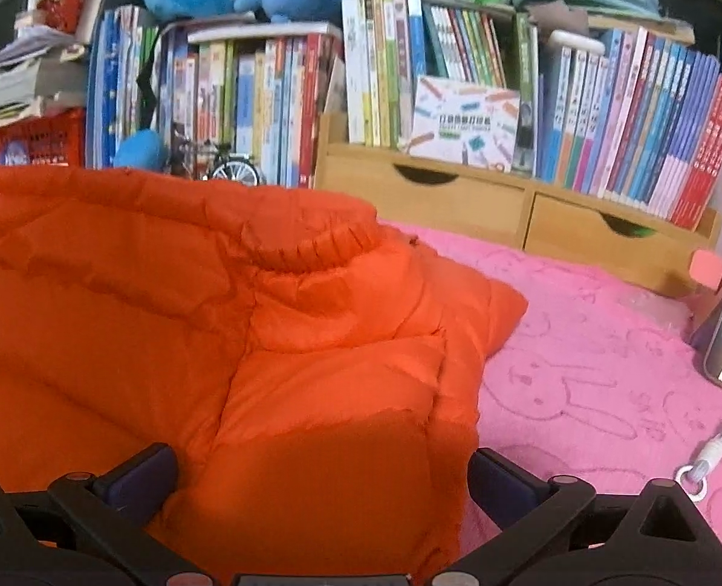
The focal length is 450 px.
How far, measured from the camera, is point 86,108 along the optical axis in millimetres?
529

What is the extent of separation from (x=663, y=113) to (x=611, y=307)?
259mm

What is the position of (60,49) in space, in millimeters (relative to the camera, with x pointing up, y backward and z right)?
(379, -492, -427)

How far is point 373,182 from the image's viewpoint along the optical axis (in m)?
0.498

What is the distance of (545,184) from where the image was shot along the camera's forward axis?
45.7cm

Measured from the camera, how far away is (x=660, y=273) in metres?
0.436

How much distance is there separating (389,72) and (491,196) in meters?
0.200

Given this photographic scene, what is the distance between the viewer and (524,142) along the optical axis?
472 mm

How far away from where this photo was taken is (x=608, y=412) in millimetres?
236

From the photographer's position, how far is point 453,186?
479 mm

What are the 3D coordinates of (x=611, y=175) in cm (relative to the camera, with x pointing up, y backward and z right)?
(14.3, -46.0, 29.2)

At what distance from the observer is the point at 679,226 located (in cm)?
43.2

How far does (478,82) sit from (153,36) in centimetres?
43.2

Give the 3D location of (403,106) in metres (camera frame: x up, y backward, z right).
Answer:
(0.231, -0.526, 0.055)

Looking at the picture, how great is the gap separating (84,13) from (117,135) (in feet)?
0.676

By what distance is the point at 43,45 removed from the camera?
0.466 metres

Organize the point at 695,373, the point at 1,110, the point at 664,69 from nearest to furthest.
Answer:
the point at 695,373 < the point at 664,69 < the point at 1,110

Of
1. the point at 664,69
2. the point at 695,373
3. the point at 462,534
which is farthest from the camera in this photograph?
the point at 664,69

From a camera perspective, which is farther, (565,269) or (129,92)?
(129,92)

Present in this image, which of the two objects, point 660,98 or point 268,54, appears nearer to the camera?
point 660,98

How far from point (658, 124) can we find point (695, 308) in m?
0.216

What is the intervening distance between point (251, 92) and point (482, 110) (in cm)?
29.6

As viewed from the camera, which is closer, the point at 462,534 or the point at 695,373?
the point at 462,534
